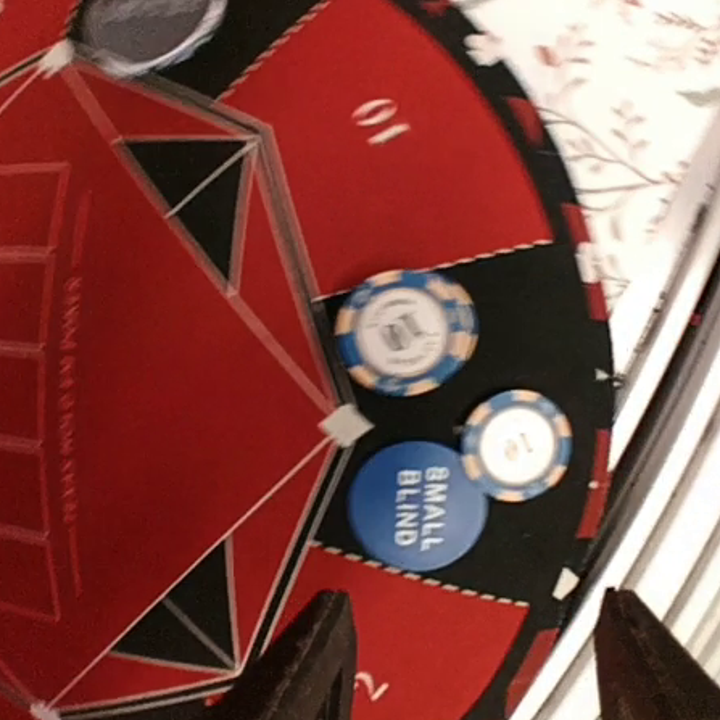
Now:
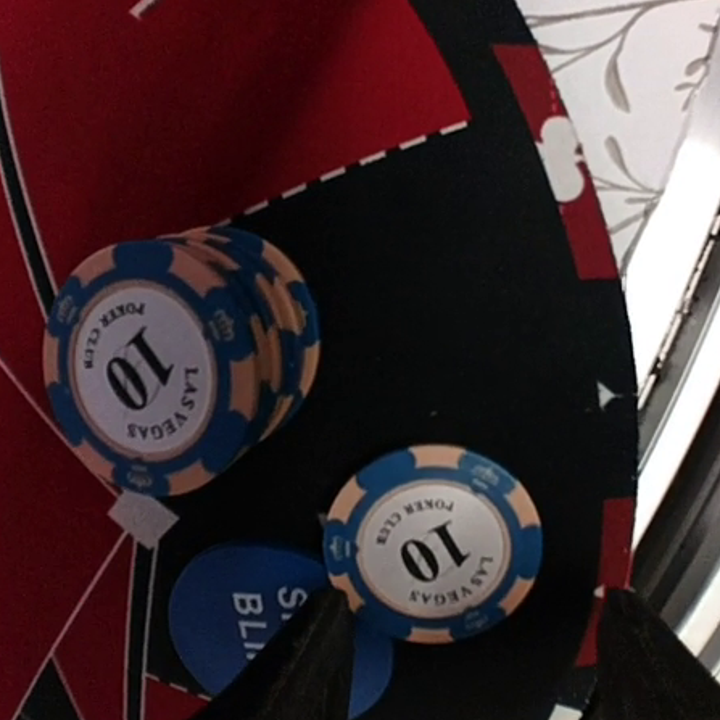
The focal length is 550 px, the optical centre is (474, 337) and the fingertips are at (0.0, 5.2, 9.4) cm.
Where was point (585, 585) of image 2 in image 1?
[586, 480]
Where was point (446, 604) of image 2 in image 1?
[521, 477]
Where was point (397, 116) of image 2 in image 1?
[516, 231]
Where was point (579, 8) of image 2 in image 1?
[601, 187]
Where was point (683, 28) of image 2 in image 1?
[652, 200]
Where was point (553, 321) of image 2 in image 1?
[577, 337]
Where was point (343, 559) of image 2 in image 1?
[472, 447]
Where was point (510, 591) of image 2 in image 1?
[553, 473]
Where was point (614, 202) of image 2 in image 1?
[609, 285]
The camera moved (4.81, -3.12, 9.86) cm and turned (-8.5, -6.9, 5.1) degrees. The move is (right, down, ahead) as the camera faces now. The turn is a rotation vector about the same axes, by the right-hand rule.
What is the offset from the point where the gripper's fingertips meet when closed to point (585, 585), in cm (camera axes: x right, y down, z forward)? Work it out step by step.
In image 1: (586, 480)
Lens distortion: significant, but it mostly cancels in the depth
Corrected for the turn = (586, 480) rotated by (8.5, 6.9, -5.1) degrees = (662, 385)
Disparity in y = 385 − 585 = -200 px
Pixels from centre = 385 − 337 = 48 px
Depth = (focal length × move down − pixels from centre × move ahead) / disparity = (550 × (-3.12) − 48 × 9.86) / (-200) = (-1716 − 473.28) / (-200) = -2189.28 / (-200) = 10.9 cm
Right of the camera ≈ 2.4 cm
Down from the camera ≈ 5.3 cm
Offset = (right, down, depth) − fingertips = (2.4, 5.3, 10.9) − (0.0, 5.2, 9.4) = (2.4, 0.1, 1.5) cm
If I closed now, would that point be between the fingertips? maybe
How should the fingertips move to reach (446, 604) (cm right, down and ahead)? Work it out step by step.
In image 1: (521, 477)
Lens distortion: significant, but it mostly cancels in the depth
Corrected for the turn = (521, 477) rotated by (8.5, 6.9, -5.1) degrees = (595, 387)
Disparity in y = 387 − 604 = -217 px
Pixels from centre = 387 − 337 = 50 px
Depth = (focal length × move down − pixels from centre × move ahead) / disparity = (550 × (-3.12) − 50 × 9.86) / (-217) = (-1716 − 493) / (-217) = -2209 / (-217) = 10.2 cm
Right of the camera ≈ -0.5 cm
Down from the camera ≈ 5.4 cm
Offset = (right, down, depth) − fingertips = (-0.5, 5.4, 10.2) − (0.0, 5.2, 9.4) = (-0.5, 0.2, 0.8) cm
If I closed now, would that point be between the fingertips? maybe
